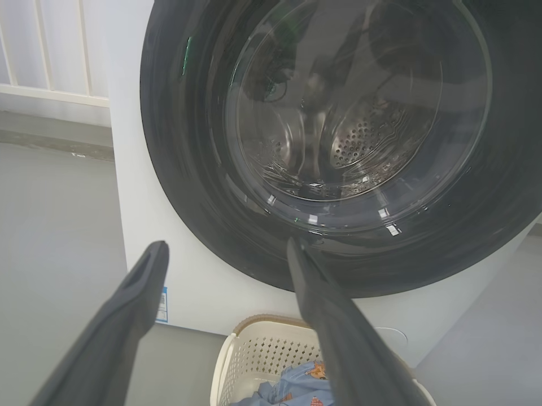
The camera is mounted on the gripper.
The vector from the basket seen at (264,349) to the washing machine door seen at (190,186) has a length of 33.9 cm.
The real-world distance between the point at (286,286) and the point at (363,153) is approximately 22.7 cm.
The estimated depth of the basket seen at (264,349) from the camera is 50.4 cm.
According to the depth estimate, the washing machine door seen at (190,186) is 36.7 cm from the camera.
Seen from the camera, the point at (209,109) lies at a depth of 34.2 cm.
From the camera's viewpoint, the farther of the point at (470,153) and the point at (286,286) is the point at (286,286).
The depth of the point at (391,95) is 37.5 cm.
